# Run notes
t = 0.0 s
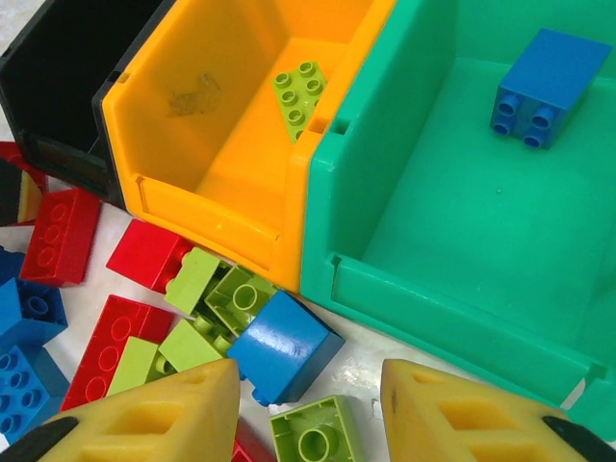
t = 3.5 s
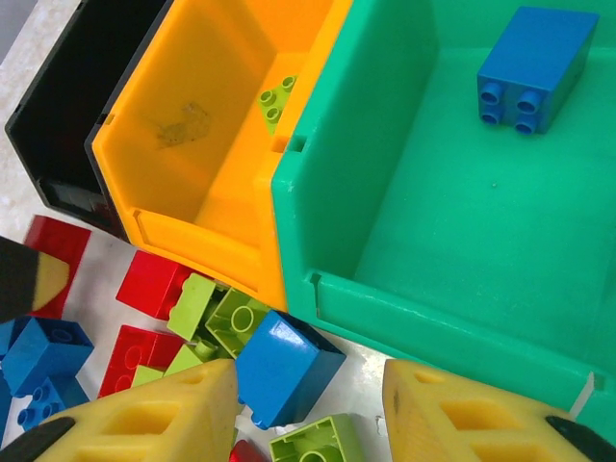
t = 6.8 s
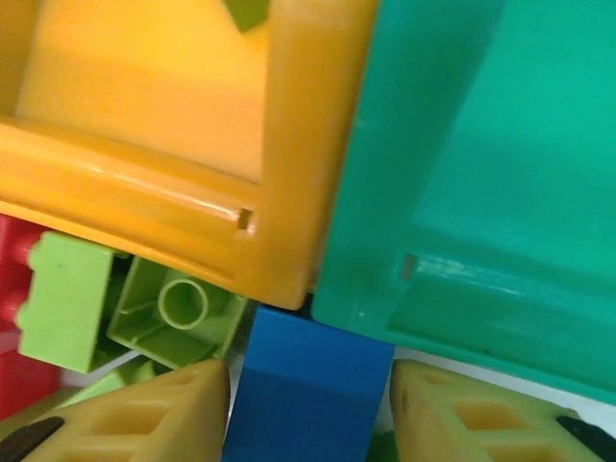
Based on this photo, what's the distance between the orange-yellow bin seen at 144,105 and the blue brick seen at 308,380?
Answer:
3.7 in
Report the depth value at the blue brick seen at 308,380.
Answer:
3.3 in
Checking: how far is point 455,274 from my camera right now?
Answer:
2.5 in
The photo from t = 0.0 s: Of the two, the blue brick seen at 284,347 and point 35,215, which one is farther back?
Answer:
point 35,215
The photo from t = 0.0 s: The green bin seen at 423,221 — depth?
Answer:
7.6 in
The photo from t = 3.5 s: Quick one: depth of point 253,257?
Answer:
6.8 in
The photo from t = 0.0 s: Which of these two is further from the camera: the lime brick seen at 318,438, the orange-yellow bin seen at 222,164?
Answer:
the orange-yellow bin
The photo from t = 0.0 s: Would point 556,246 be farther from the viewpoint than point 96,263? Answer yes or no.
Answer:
no
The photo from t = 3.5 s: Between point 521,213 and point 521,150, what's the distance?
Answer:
1.3 in
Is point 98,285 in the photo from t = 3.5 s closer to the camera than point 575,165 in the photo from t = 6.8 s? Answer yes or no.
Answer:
no
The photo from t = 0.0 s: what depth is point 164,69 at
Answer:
7.9 in
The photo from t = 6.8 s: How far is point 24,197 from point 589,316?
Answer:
4.6 in
